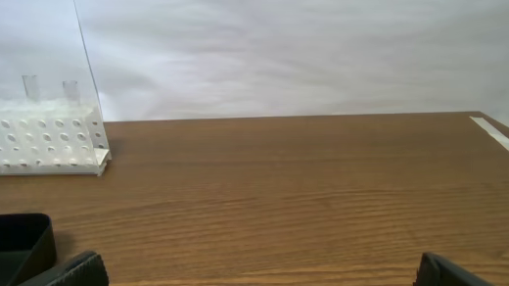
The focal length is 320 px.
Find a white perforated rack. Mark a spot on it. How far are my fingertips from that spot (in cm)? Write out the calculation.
Where the fingertips would meet: at (263, 269), depth ≈ 9.8 cm
White perforated rack: at (17, 137), depth ≈ 41.1 cm
Forward = object depth - fingertip depth = 41.1 - 9.8 = 31.3 cm
Right of the fingertips ≈ -31.8 cm
Down from the fingertips ≈ -7.6 cm
Straight-line distance = √(forward² + right² + down²) = √(31.3² + (-31.8)² + (-7.6)²) = 45.3 cm
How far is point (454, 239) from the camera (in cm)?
35.8
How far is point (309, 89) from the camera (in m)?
0.620
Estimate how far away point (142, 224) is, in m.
0.366
